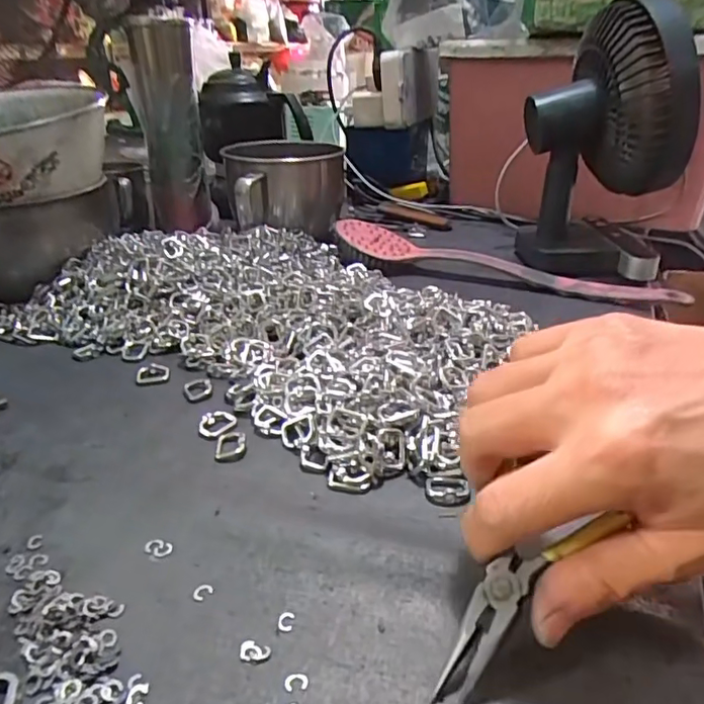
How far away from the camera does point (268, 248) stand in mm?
546

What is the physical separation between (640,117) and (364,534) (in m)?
0.405

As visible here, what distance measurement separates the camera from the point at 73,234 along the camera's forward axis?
1.700 feet

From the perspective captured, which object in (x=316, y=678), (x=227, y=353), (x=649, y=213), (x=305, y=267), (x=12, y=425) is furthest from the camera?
(x=649, y=213)

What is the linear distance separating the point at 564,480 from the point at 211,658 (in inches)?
5.56

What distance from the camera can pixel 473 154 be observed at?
2.430 feet

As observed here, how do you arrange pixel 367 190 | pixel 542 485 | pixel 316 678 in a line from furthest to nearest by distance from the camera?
pixel 367 190 > pixel 316 678 > pixel 542 485

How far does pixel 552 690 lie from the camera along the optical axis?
199 millimetres

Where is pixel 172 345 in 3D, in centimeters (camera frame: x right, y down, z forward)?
(-13.4, -0.5, 42.8)

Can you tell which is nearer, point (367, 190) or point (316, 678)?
point (316, 678)

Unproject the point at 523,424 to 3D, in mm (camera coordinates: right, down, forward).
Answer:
(59, 25, 197)

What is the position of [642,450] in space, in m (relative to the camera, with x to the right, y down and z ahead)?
(0.085, 0.029, 0.168)

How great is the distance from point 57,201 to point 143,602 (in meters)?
0.380

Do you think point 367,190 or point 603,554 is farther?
point 367,190

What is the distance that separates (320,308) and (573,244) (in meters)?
0.274

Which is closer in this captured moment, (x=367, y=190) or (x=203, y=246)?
(x=203, y=246)

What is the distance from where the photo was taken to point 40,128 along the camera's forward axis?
0.437 meters

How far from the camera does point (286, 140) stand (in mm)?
713

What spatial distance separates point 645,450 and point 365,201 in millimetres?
658

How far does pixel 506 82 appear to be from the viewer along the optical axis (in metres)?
0.657

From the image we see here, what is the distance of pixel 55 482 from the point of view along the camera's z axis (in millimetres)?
295

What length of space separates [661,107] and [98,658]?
20.11 inches

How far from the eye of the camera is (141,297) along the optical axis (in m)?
0.466
